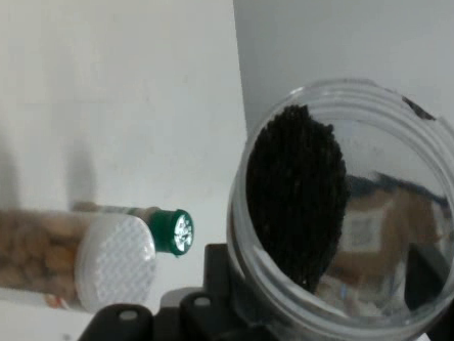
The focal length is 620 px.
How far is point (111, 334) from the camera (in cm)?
13.0
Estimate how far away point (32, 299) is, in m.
0.398
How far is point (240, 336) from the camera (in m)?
0.118
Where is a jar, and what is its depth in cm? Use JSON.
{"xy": [67, 260], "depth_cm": 37.7}
